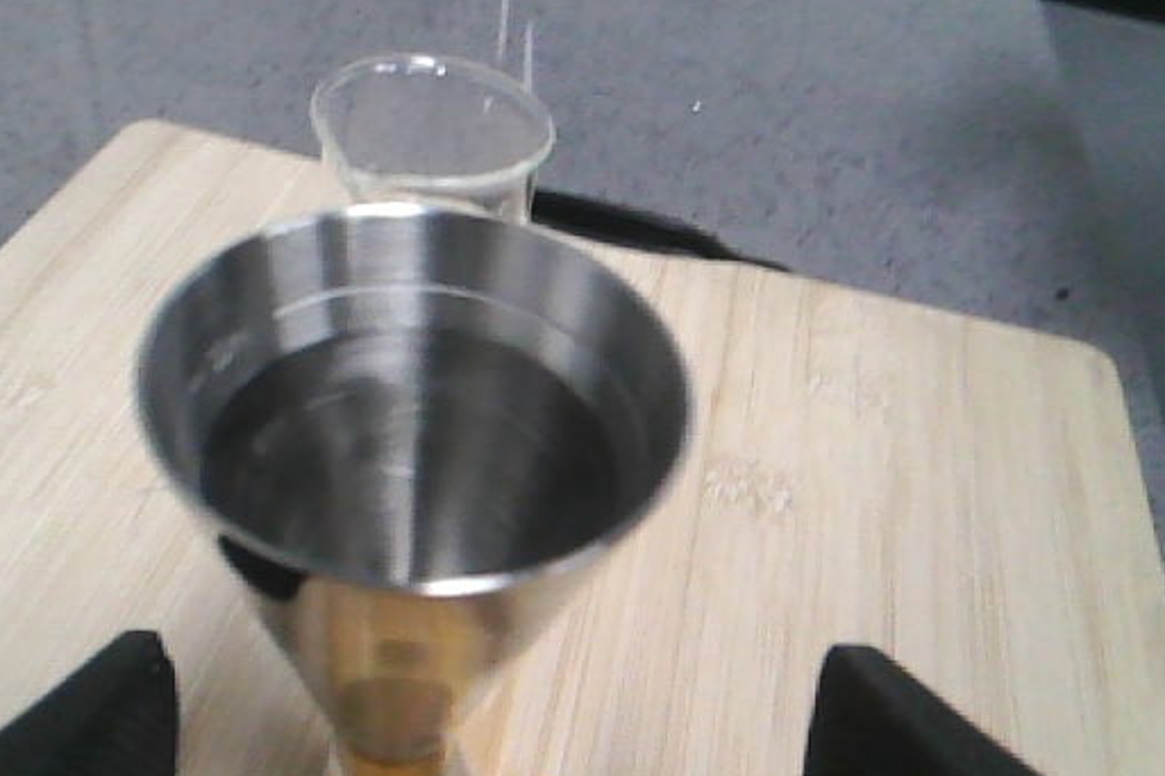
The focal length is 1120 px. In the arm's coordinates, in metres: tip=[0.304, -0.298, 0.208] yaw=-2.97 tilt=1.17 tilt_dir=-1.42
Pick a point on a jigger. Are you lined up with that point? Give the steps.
Jigger: at (414, 409)
Going straight down, the gripper lands at: (499, 715)
Gap right in the image ≈ -0.011 m
Gap up in the image ≈ 0.019 m
Image right, in the arm's axes = (cos(yaw), sin(yaw)) = (cos(-2.97), sin(-2.97)) = (-0.985, -0.171)
Image up, in the arm's axes = (-sin(yaw), cos(yaw)) = (0.171, -0.985)
Move = gap right × image right + gap up × image up = -0.011 × (-0.985, -0.171) + 0.019 × (0.171, -0.985) = (0.014, -0.017) m
New position = tip + move = (0.304, -0.298) + (0.014, -0.017) = (0.318, -0.315) m
Distance to move = √(0.014² + (-0.017)²) = 0.022 m
Lined up (within 0.02 m)? 0.022 ≥ 0.02, so no
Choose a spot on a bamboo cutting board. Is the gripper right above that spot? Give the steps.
Bamboo cutting board: at (907, 482)
Going straight down, the gripper lands at: (499, 715)
Gap right in the image ≈ 0.098 m
Gap up in the image ≈ 0.110 m
Image right, in the arm's axes = (cos(yaw), sin(yaw)) = (cos(-2.97), sin(-2.97)) = (-0.985, -0.171)
Image up, in the arm's axes = (-sin(yaw), cos(yaw)) = (0.171, -0.985)
Move = gap right × image right + gap up × image up = 0.098 × (-0.985, -0.171) + 0.110 × (0.171, -0.985) = (-0.078, -0.125) m
New position = tip + move = (0.304, -0.298) + (-0.078, -0.125) = (0.226, -0.423) m
Distance to move = √((-0.078)² + (-0.125)²) = 0.147 m
Lined up (within 0.02 m)? 0.147 ≥ 0.02, so no
